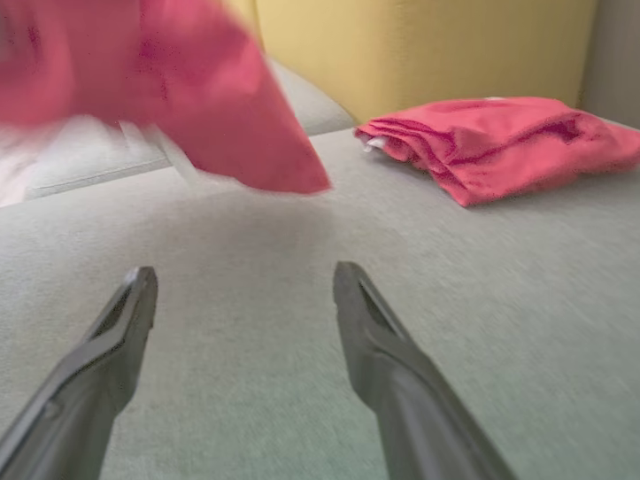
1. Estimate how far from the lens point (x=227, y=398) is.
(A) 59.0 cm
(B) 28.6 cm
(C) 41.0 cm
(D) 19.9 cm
D
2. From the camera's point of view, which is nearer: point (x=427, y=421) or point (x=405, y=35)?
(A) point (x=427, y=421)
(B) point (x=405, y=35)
A
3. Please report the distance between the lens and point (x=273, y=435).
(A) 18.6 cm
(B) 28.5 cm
A
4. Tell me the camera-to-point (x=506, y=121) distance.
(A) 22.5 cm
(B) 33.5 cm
B
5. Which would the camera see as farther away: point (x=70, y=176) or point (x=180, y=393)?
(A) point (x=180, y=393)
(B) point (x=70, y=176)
B
